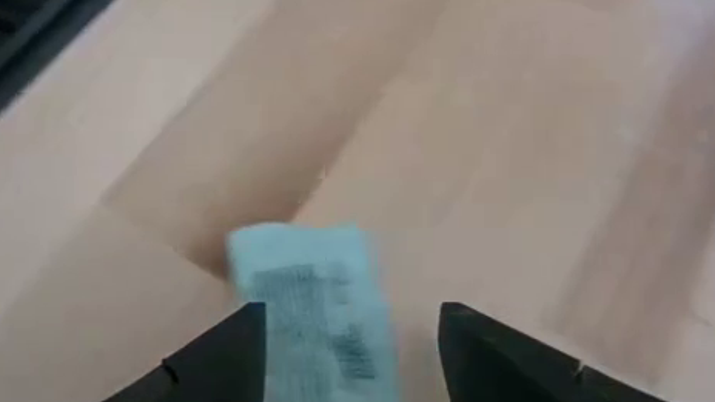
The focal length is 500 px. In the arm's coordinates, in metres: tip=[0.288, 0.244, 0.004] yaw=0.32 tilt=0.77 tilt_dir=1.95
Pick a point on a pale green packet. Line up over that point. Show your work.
Pale green packet: pixel (321, 345)
Going straight down, the gripper lands at: (350, 333)
Offset right in the image ≈ -0.007 m
Offset up in the image ≈ -0.003 m
Image right, in the arm's axes = (cos(yaw), sin(yaw)) = (cos(0.32), sin(0.32)) = (0.949, 0.315)
Image up, in the arm's axes = (-sin(yaw), cos(yaw)) = (-0.315, 0.949)
Move = offset right × image right + offset up × image up = -0.007 × (0.949, 0.315) + (-0.003) × (-0.315, 0.949) = (-0.006, -0.005) m
Target = tip + move = (0.288, 0.244) + (-0.006, -0.005) = (0.282, 0.239) m
Distance to move = √((-0.006)² + (-0.005)²) = 0.008 m
Lined up already (within 0.02 m)? 0.008 < 0.02, so yes
